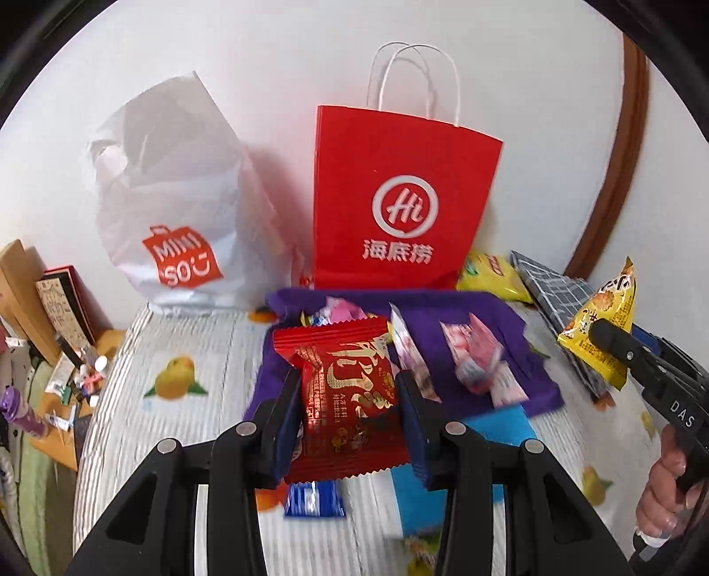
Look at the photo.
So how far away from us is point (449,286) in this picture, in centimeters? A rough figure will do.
The camera is 41 centimeters from point (449,286).
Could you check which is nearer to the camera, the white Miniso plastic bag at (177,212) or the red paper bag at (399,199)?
The white Miniso plastic bag is the nearer one.
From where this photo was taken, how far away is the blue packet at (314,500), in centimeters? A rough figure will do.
Looks like 19 centimeters.
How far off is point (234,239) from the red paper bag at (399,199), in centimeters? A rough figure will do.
It's about 20 centimeters.
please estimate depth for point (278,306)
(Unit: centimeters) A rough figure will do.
32 centimeters from the camera.
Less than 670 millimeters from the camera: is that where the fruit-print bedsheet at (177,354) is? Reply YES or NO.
YES.
